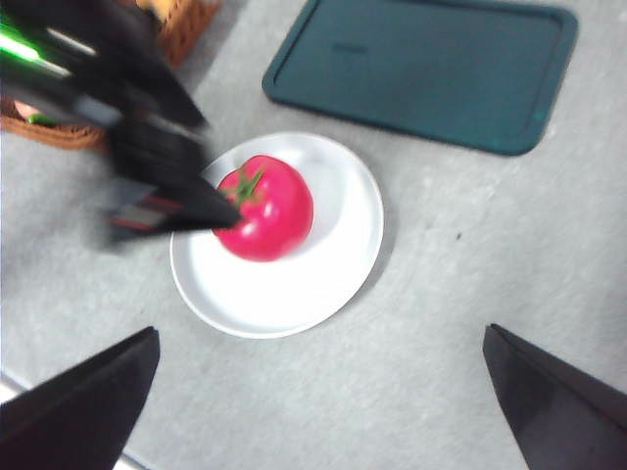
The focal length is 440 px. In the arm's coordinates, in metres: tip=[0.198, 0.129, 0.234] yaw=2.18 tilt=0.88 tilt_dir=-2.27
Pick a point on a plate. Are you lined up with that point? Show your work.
Plate: at (343, 255)
Going straight down, the gripper lands at: (411, 411)
Offset right in the picture ≈ -0.042 m
Offset up in the picture ≈ 0.117 m
Picture right, in the arm's axes = (cos(yaw), sin(yaw)) = (cos(2.18), sin(2.18)) = (-0.572, 0.820)
Picture up, in the arm's axes = (-sin(yaw), cos(yaw)) = (-0.820, -0.572)
Move = offset right · picture right + offset up · picture up = -0.042 · (-0.572, 0.820) + 0.117 · (-0.820, -0.572) = (-0.072, -0.101) m
Goal = tip + move = (0.198, 0.129) + (-0.072, -0.101) = (0.126, 0.028) m
Length of the move = √((-0.072)² + (-0.101)²) = 0.124 m
Lined up (within 0.02 m)? 0.124 ≥ 0.02, so no
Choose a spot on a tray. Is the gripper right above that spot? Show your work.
Tray: at (431, 69)
Going straight down, the gripper lands at: (411, 411)
Offset right in the picture ≈ 0.045 m
Offset up in the picture ≈ 0.293 m
Picture right, in the arm's axes = (cos(yaw), sin(yaw)) = (cos(2.18), sin(2.18)) = (-0.572, 0.820)
Picture up, in the arm's axes = (-sin(yaw), cos(yaw)) = (-0.820, -0.572)
Move = offset right · picture right + offset up · picture up = 0.045 · (-0.572, 0.820) + 0.293 · (-0.820, -0.572) = (-0.266, -0.131) m
Goal = tip + move = (0.198, 0.129) + (-0.266, -0.131) = (-0.068, -0.002) m
Length of the move = √((-0.266)² + (-0.131)²) = 0.297 m
Lined up (within 0.02 m)? 0.297 ≥ 0.02, so no
